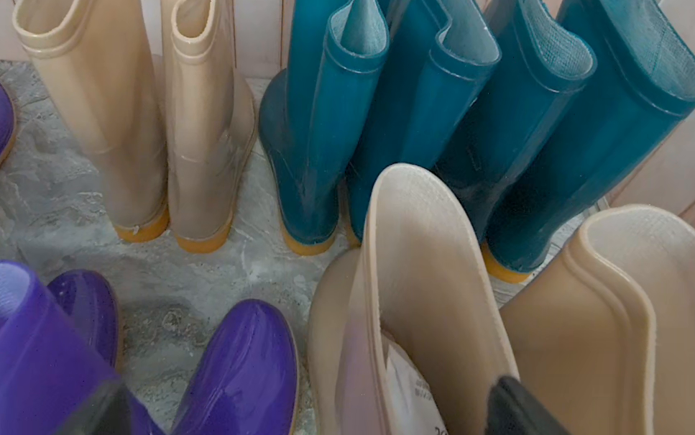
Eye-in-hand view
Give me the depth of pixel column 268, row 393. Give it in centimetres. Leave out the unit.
38.3
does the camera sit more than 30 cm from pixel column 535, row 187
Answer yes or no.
yes
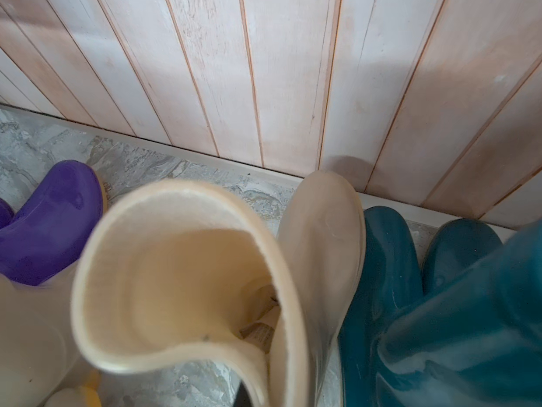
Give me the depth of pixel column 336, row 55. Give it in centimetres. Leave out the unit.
24.7
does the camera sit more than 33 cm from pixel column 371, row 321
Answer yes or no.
no
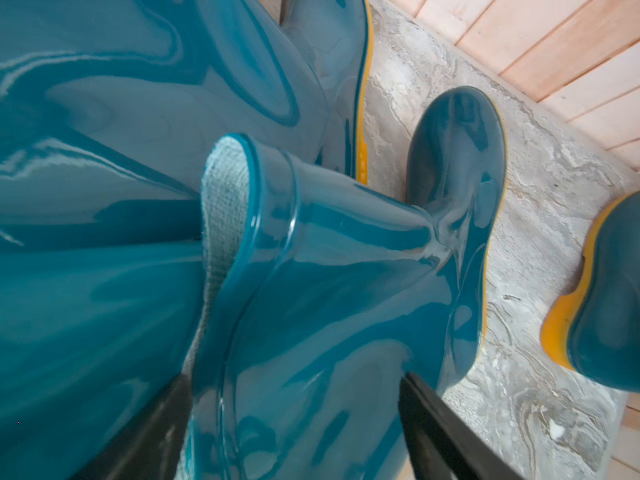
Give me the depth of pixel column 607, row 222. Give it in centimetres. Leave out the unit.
35.2
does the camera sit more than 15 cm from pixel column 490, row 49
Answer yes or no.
yes
